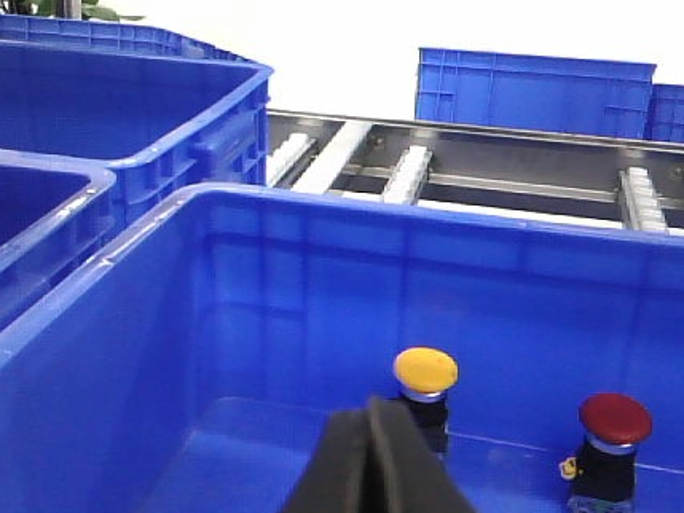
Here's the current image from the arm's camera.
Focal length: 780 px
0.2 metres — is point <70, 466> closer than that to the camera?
No.
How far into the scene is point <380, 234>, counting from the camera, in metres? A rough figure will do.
About 0.45 metres.
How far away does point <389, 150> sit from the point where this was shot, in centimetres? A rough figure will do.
About 108 centimetres.
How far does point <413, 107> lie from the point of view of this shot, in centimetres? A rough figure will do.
About 125 centimetres.
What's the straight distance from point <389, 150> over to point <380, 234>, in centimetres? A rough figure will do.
About 64 centimetres.
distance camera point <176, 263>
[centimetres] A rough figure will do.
About 45 centimetres.
